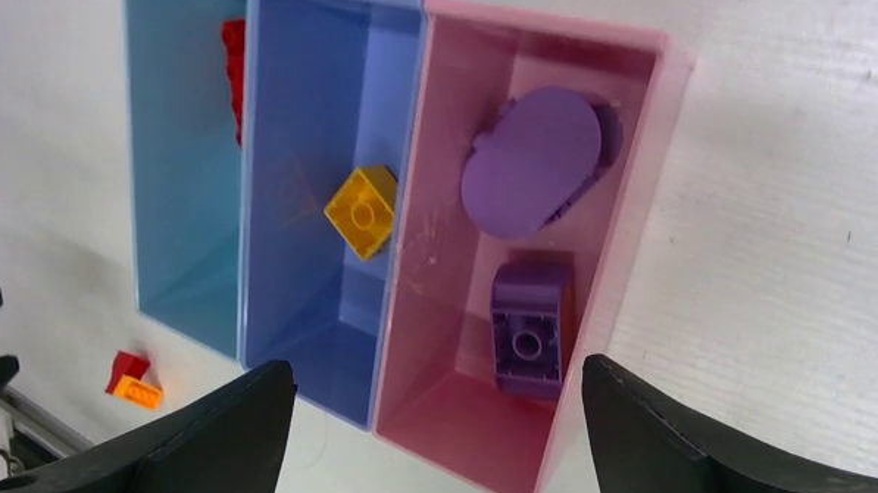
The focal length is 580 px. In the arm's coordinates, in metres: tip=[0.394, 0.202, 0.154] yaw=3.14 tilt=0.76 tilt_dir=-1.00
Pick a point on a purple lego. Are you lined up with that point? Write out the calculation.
Purple lego: at (531, 296)
Going straight down, the gripper lands at: (564, 281)
Gap right in the image ≈ -0.013 m
Gap up in the image ≈ -0.007 m
Image right, in the arm's axes = (cos(yaw), sin(yaw)) = (cos(3.14), sin(3.14)) = (-1.000, 0.002)
Image up, in the arm's axes = (-sin(yaw), cos(yaw)) = (-0.002, -1.000)
Move = gap right · image right + gap up · image up = -0.013 · (-1.000, 0.002) + (-0.007) · (-0.002, -1.000) = (0.013, 0.007) m
New position = tip + move = (0.394, 0.202) + (0.013, 0.007) = (0.407, 0.209) m
Distance to move = √(0.013² + 0.007²) = 0.015 m
Lined up (within 0.02 m)? 0.015 < 0.02, so yes
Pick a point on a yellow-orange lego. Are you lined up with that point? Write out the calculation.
Yellow-orange lego: at (361, 209)
Going straight down, the gripper lands at: (564, 281)
Gap right in the image ≈ -0.096 m
Gap up in the image ≈ 0.026 m
Image right, in the arm's axes = (cos(yaw), sin(yaw)) = (cos(3.14), sin(3.14)) = (-1.000, 0.002)
Image up, in the arm's axes = (-sin(yaw), cos(yaw)) = (-0.002, -1.000)
Move = gap right · image right + gap up · image up = -0.096 · (-1.000, 0.002) + 0.026 · (-0.002, -1.000) = (0.096, -0.026) m
New position = tip + move = (0.394, 0.202) + (0.096, -0.026) = (0.490, 0.176) m
Distance to move = √(0.096² + (-0.026)²) = 0.099 m
Lined up (within 0.02 m)? 0.099 ≥ 0.02, so no
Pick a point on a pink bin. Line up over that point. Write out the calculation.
Pink bin: at (443, 411)
Going straight down, the gripper lands at: (564, 281)
Gap right in the image ≈ -0.050 m
Gap up in the image ≈ -0.061 m
Image right, in the arm's axes = (cos(yaw), sin(yaw)) = (cos(3.14), sin(3.14)) = (-1.000, 0.002)
Image up, in the arm's axes = (-sin(yaw), cos(yaw)) = (-0.002, -1.000)
Move = gap right · image right + gap up · image up = -0.050 · (-1.000, 0.002) + (-0.061) · (-0.002, -1.000) = (0.050, 0.061) m
New position = tip + move = (0.394, 0.202) + (0.050, 0.061) = (0.444, 0.263) m
Distance to move = √(0.050² + 0.061²) = 0.079 m
Already lined up (within 0.02 m)? 0.079 ≥ 0.02, so no
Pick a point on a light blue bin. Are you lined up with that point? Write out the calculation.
Light blue bin: at (334, 47)
Going straight down, the gripper lands at: (564, 281)
Gap right in the image ≈ -0.102 m
Gap up in the image ≈ 0.097 m
Image right, in the arm's axes = (cos(yaw), sin(yaw)) = (cos(3.14), sin(3.14)) = (-1.000, 0.002)
Image up, in the arm's axes = (-sin(yaw), cos(yaw)) = (-0.002, -1.000)
Move = gap right · image right + gap up · image up = -0.102 · (-1.000, 0.002) + 0.097 · (-0.002, -1.000) = (0.102, -0.097) m
New position = tip + move = (0.394, 0.202) + (0.102, -0.097) = (0.496, 0.105) m
Distance to move = √(0.102² + (-0.097)²) = 0.141 m
Lined up (within 0.02 m)? 0.141 ≥ 0.02, so no
